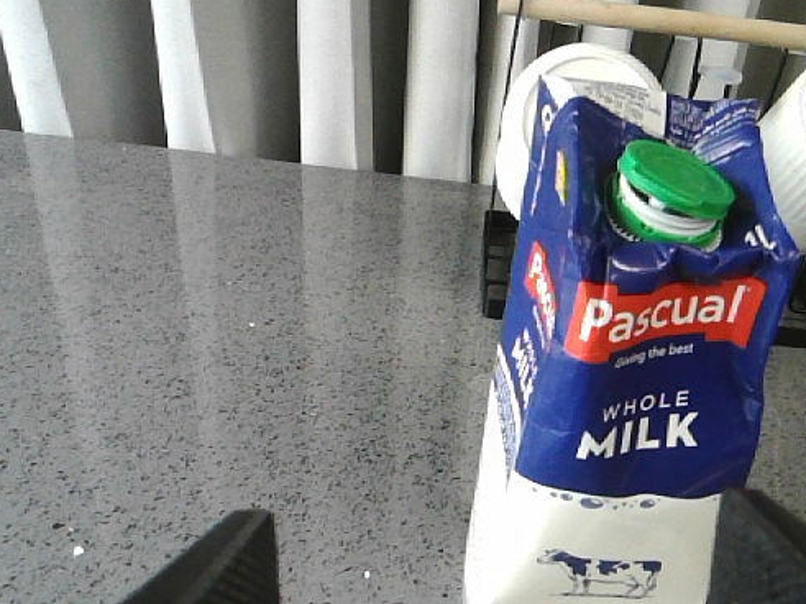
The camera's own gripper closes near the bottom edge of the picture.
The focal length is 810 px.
Forward gap along the tool axis between gripper tips and the milk at <622, 398>, in cm? Answer in a sentence.
The forward distance from the fingertips along the gripper's pointing direction to the milk at <622, 398> is 9.3 centimetres.
Estimate how far the milk at <622, 398> sits to the left or right of the gripper tips. In cm, please. Answer in a sentence.
The left/right displacement of the milk at <622, 398> relative to the tool tip is 3.0 centimetres to the right.
